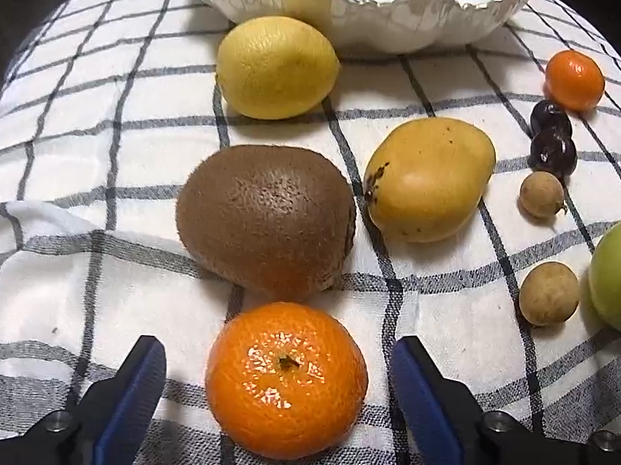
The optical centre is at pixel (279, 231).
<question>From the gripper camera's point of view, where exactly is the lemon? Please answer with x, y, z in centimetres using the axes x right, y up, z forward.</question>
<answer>(0.0, 7.8, 17.1)</answer>
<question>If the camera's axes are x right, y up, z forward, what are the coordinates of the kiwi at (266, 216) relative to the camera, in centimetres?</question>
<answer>(-0.3, 0.6, 11.8)</answer>
